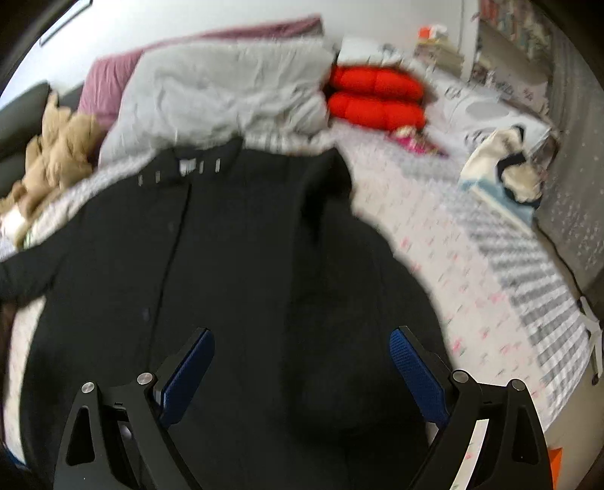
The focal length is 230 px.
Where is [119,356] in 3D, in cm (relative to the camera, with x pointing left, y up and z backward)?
(21.7, -11.0, -19.9)

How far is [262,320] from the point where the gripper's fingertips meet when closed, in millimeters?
118

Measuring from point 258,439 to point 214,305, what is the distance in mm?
152

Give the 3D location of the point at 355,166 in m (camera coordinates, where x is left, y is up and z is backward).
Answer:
(-0.118, 0.211, -0.465)

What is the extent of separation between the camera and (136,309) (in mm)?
240

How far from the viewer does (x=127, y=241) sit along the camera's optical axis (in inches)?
11.82

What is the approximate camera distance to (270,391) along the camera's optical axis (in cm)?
19.2

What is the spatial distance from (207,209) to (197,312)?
6.83 inches

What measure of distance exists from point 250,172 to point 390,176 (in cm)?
27.6

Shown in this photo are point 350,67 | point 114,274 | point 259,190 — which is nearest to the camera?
point 114,274

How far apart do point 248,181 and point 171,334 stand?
0.274 metres

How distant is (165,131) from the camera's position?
1.689 feet

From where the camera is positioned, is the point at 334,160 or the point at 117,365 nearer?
the point at 117,365

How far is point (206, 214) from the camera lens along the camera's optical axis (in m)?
0.335

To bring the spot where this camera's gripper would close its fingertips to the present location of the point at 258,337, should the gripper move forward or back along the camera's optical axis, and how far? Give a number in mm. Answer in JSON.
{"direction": "forward", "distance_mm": 96}

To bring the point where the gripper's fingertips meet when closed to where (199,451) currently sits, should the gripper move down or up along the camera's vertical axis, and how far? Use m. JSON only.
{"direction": "down", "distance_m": 0.139}

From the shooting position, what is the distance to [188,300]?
254 mm

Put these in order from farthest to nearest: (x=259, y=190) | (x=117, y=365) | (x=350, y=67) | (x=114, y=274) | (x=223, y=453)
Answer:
1. (x=350, y=67)
2. (x=259, y=190)
3. (x=114, y=274)
4. (x=117, y=365)
5. (x=223, y=453)

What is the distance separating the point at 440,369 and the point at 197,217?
1.166 ft

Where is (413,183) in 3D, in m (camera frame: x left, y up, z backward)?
(-0.228, 0.164, -0.413)

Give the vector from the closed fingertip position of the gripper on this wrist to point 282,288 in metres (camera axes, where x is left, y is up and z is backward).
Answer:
(0.021, 0.009, -0.129)

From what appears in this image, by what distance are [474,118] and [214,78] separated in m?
0.843

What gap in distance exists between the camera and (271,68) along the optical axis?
1.909ft

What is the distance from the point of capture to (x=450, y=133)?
57.2 centimetres

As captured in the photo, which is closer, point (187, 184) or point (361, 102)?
point (187, 184)

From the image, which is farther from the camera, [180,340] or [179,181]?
[179,181]

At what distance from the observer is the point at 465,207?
36.7 cm
